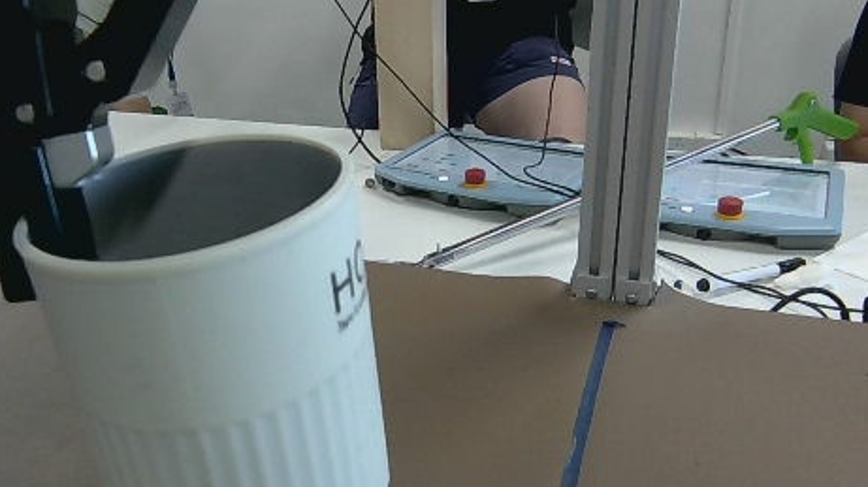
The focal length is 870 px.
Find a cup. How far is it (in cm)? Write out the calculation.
Location: (213, 345)
Edge pixels: (87, 415), (370, 312)
Apparent size = √((370 − 87)² + (415 − 312)²) = 301 px
True size ≈ 8.7 cm
Distance = focal length × true size ÷ apparent size = 870 × 8.7 ÷ 301 = 25.1 cm
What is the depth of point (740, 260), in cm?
100.7
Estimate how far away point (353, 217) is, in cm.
24.9
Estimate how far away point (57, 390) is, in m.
0.657
